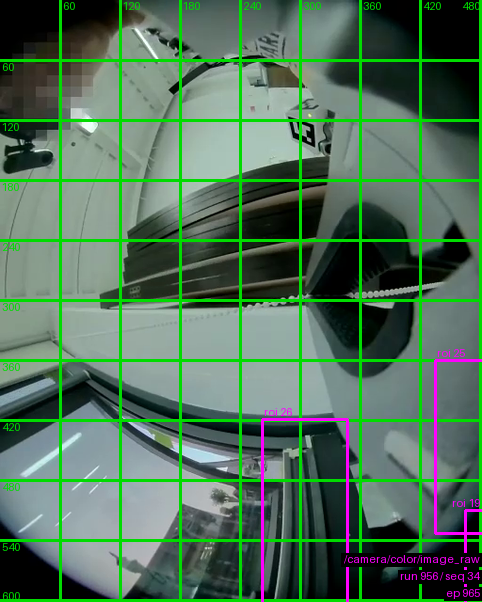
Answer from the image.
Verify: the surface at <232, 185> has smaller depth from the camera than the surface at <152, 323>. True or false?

False

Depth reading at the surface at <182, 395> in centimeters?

Approximately 31.4 cm.

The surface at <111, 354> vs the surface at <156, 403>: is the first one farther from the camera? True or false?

True

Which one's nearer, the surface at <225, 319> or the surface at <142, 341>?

The surface at <225, 319> is nearer.

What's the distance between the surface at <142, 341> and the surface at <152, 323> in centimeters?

Somewhere around 7.0 cm.

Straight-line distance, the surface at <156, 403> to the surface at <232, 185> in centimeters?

Straight line: 70.4 cm.

